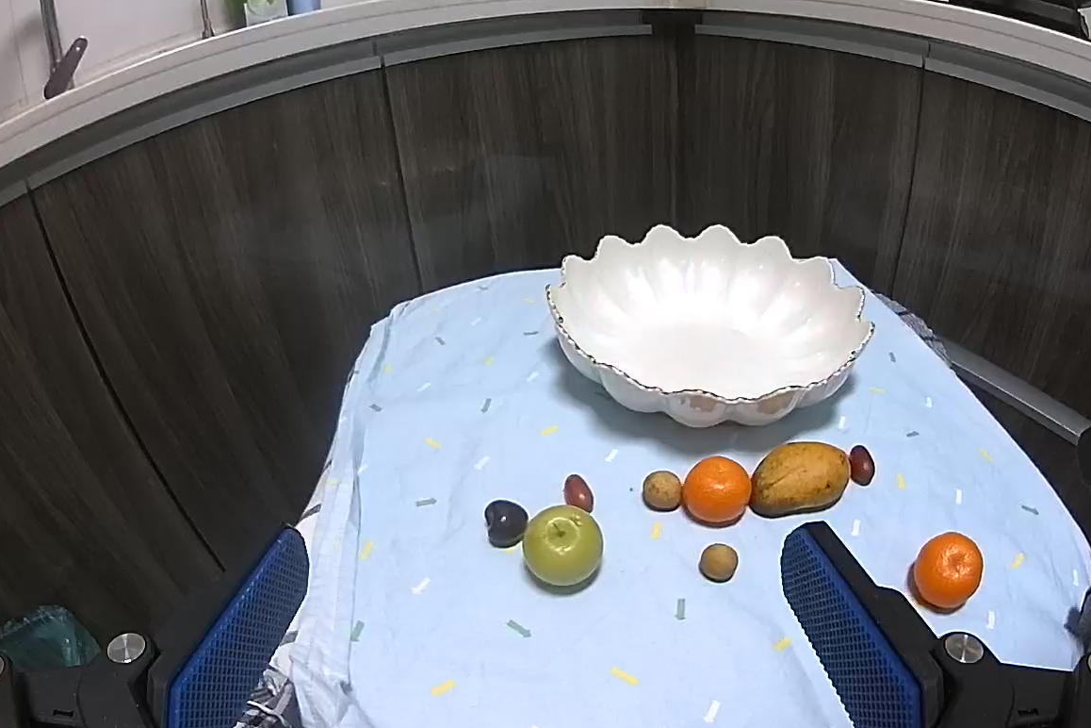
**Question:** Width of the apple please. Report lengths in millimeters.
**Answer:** approximately 47 millimetres

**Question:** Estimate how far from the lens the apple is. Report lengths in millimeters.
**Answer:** approximately 324 millimetres

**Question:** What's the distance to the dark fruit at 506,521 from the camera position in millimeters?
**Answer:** approximately 362 millimetres

